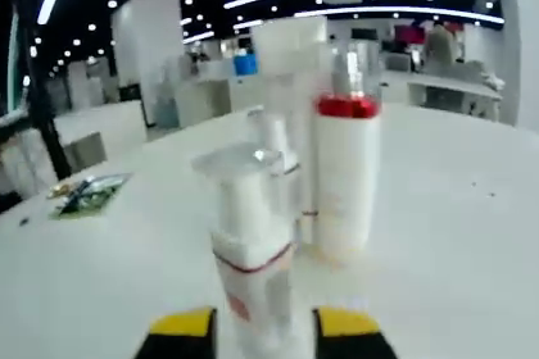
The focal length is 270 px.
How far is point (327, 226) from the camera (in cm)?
19.1
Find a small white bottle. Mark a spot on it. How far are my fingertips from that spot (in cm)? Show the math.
Where the fingertips would meet: at (288, 300), depth ≈ 12.8 cm
Small white bottle: at (253, 244), depth ≈ 9.9 cm
Ahead = object depth - fingertip depth = 9.9 - 12.8 = -2.9 cm
Right of the fingertips ≈ -1.6 cm
Down from the fingertips ≈ -3.5 cm
Distance = √(ahead² + right² + down²) = √((-2.9)² + (-1.6)² + (-3.5)²) = 4.8 cm
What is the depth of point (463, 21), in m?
3.653
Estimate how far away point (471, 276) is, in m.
0.162
